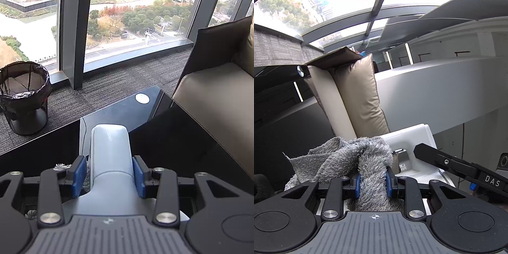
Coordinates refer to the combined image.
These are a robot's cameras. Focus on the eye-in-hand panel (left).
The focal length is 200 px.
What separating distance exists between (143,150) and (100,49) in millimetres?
1084

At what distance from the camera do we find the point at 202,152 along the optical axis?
47.8 cm

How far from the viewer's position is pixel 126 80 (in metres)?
1.344

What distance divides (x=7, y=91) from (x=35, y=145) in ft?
2.070

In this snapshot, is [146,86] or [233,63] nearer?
[233,63]

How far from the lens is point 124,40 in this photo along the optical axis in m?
1.406

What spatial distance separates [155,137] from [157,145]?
23mm

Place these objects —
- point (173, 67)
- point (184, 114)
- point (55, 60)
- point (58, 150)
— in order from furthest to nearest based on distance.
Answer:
point (173, 67) → point (55, 60) → point (184, 114) → point (58, 150)

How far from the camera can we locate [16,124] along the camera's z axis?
869 mm

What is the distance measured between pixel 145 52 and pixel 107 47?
0.370 meters

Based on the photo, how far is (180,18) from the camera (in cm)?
165.7

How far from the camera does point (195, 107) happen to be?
0.784 m

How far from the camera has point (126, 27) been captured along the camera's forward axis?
132.0 cm

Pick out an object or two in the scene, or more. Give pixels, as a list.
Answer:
- container (110, 154)

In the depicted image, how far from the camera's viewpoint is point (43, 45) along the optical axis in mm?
992

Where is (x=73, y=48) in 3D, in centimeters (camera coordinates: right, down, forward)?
(-28.6, -41.9, 96.0)

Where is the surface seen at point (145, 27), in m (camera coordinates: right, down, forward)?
(0.167, -0.809, 1.446)

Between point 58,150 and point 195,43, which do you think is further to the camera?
point 195,43
